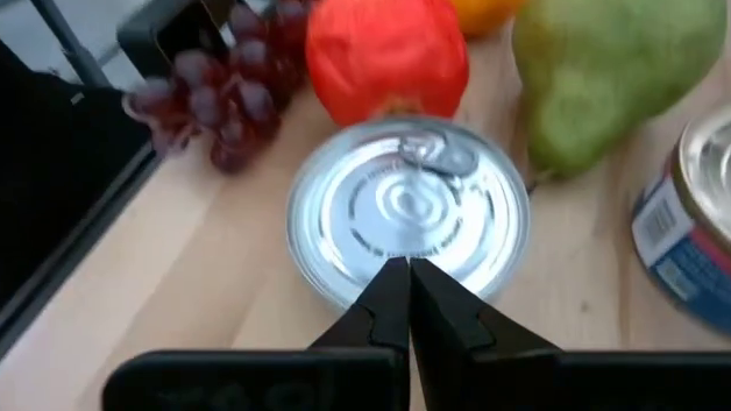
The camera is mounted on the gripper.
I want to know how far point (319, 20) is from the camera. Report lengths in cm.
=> Approximately 15.3 cm.
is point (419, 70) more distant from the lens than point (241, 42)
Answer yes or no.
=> No.
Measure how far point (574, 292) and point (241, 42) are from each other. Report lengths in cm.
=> Approximately 19.0 cm.
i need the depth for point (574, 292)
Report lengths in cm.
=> Approximately 14.4 cm.
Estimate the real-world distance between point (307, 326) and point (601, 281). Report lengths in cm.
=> Approximately 11.7 cm.
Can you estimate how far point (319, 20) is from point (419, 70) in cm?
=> Approximately 4.6 cm.
